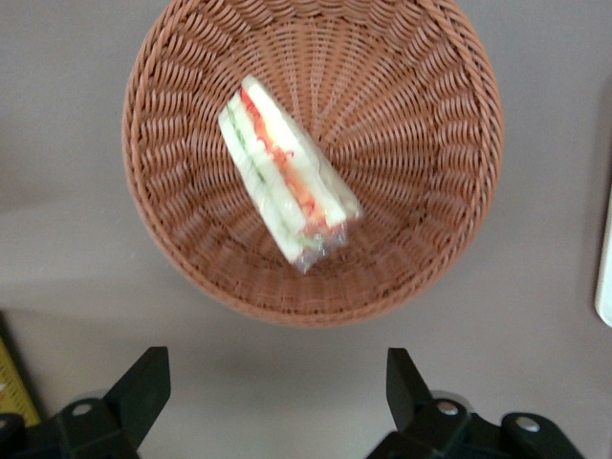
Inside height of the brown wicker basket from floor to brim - 45 mm
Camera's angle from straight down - 20 deg
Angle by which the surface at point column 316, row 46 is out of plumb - 87 deg
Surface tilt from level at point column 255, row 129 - 45 deg
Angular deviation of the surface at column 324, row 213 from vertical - 62 deg
